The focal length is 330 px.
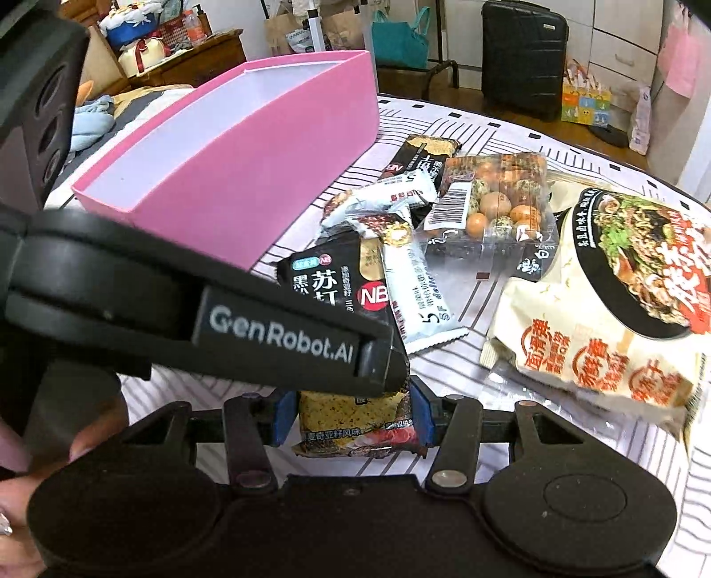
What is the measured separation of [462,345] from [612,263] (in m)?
0.103

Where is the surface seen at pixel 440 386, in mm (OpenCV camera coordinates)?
(51, 45, 183)

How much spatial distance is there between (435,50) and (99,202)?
1594 mm

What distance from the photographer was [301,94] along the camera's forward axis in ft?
0.738

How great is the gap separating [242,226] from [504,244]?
0.605ft

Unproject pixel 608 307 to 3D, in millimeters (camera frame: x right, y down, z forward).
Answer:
(123, -1, 123)

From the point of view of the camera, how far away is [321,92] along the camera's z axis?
0.241 metres

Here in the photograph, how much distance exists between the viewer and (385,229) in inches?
8.18

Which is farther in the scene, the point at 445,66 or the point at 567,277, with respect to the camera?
the point at 445,66

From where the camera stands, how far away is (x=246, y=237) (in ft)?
0.809

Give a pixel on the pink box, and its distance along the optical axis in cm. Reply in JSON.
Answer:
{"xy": [249, 156], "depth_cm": 21.3}

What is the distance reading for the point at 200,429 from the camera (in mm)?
87

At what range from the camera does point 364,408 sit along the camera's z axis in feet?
0.419

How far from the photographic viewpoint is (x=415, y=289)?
19.6cm

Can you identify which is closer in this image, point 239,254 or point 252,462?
point 252,462

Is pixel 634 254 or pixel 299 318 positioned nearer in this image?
pixel 299 318

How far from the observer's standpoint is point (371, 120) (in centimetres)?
32.1

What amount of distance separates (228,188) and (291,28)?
165.6 centimetres

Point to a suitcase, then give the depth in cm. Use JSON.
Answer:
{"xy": [525, 54], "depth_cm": 89.5}
